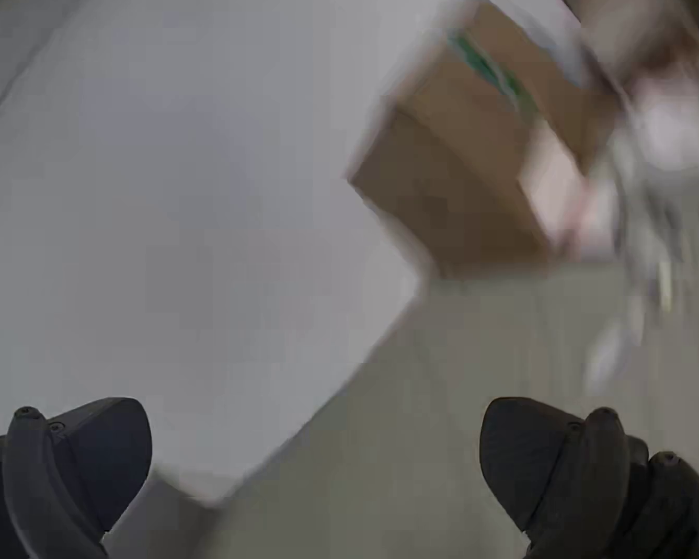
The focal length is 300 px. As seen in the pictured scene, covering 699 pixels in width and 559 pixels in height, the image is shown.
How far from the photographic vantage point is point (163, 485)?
93.0 cm

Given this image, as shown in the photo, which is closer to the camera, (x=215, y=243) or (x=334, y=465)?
(x=334, y=465)

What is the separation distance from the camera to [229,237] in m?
1.078

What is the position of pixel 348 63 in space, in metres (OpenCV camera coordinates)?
(0.022, -0.943, 1.075)

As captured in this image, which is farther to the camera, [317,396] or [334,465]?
[317,396]

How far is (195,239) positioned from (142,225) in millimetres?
263

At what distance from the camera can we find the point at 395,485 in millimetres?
545

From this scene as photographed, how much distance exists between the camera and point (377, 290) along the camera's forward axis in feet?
3.827

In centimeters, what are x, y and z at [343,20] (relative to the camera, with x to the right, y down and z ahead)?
(1.2, -122.7, 105.6)

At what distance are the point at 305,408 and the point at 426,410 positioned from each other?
0.616 meters

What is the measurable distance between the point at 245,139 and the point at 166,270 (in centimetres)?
62.5

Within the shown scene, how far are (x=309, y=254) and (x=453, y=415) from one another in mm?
765

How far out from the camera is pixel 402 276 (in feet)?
3.869

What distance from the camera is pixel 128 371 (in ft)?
3.384

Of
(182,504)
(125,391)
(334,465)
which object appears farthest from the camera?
(125,391)

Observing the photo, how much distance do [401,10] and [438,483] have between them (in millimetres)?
1808

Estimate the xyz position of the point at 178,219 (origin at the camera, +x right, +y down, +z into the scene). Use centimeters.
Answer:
(-68.6, -23.7, 104.2)

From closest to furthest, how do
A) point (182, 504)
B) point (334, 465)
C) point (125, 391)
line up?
point (334, 465) → point (182, 504) → point (125, 391)

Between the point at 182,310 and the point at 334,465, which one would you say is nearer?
the point at 334,465

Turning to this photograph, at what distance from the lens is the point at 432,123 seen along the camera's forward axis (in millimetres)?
543

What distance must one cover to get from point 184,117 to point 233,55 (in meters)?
0.373

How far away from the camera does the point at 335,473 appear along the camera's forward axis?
731 millimetres

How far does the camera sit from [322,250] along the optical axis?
3.713 ft
